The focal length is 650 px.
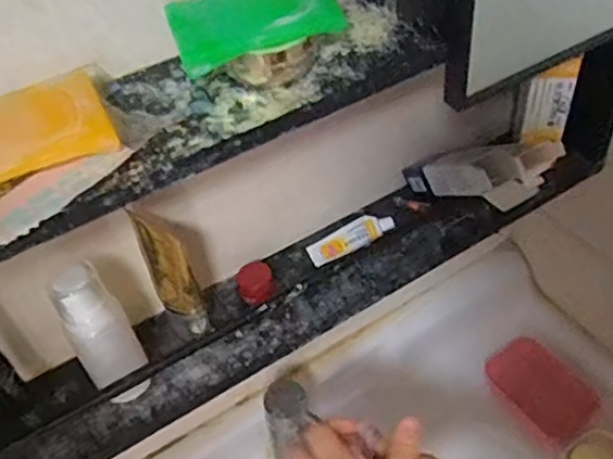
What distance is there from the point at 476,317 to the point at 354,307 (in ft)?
1.230

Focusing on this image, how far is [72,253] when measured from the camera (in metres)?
0.514

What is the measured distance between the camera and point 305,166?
639 millimetres

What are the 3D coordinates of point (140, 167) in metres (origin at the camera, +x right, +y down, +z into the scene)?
(-0.096, -0.036, 0.382)

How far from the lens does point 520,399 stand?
2.685ft

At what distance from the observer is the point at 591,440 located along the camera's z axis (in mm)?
767

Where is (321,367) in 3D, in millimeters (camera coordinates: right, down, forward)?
(18, 168, 796)

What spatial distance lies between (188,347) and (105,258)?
0.099 metres

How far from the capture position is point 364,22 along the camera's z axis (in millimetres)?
471

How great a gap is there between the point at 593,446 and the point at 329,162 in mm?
468

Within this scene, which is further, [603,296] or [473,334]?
[473,334]

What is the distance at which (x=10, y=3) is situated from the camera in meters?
0.392

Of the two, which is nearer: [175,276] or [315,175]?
[175,276]

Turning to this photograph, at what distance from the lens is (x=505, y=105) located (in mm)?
632

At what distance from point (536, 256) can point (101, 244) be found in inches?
23.16

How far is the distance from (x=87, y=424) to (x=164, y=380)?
0.067 m

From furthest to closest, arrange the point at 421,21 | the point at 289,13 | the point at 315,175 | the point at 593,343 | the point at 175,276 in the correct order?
the point at 593,343 → the point at 315,175 → the point at 175,276 → the point at 421,21 → the point at 289,13

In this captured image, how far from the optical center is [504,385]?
827mm

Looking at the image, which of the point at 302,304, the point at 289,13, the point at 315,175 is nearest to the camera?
the point at 289,13

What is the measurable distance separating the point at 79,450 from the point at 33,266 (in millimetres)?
151

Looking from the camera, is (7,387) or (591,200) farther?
(591,200)

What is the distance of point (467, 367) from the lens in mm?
909

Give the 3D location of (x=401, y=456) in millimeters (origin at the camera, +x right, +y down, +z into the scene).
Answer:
(67, 158, 454)
